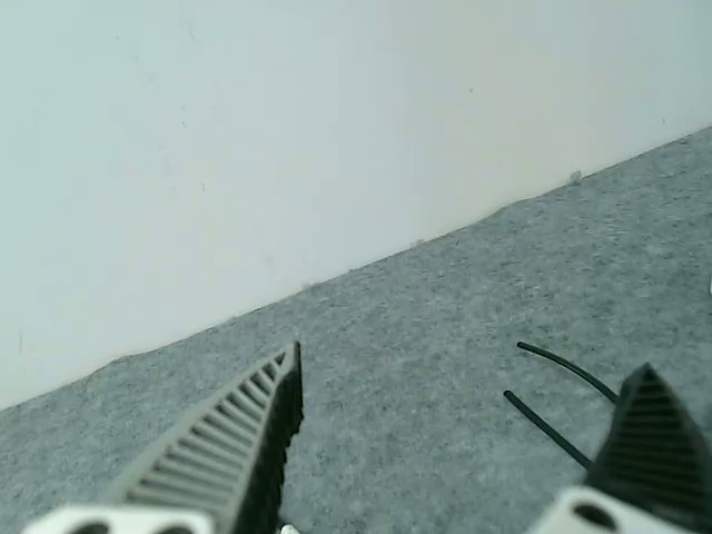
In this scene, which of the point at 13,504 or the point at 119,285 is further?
the point at 119,285

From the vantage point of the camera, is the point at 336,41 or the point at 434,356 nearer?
the point at 434,356

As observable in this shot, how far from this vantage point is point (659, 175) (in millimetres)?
488

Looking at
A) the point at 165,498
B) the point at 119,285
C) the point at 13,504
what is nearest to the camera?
the point at 165,498

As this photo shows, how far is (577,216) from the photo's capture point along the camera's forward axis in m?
0.46

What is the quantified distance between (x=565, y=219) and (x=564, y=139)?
10.7 cm

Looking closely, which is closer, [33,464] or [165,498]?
[165,498]

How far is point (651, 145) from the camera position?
0.55 m

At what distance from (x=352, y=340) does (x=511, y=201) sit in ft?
0.82

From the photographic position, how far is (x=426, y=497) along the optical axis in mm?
249

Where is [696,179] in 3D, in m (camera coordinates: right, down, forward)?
(0.315, -0.081, 0.462)

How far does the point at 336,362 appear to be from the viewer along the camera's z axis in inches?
14.42

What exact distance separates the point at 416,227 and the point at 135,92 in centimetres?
27.3

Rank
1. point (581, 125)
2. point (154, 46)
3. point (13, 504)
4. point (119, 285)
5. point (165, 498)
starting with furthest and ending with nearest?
point (581, 125), point (119, 285), point (154, 46), point (13, 504), point (165, 498)

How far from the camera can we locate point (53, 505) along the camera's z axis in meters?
0.32

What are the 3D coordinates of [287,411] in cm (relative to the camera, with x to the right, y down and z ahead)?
(-1.4, 3.0, 10.4)

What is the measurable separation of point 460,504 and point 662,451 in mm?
177

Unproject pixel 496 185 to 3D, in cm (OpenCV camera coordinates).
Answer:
(14.5, -8.4, 51.0)

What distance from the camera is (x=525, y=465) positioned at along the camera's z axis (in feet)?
0.81

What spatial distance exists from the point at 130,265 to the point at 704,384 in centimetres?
41.6

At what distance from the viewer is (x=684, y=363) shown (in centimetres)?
27.5

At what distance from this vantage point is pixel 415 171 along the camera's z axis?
18.85 inches

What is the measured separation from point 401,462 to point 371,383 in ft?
0.23
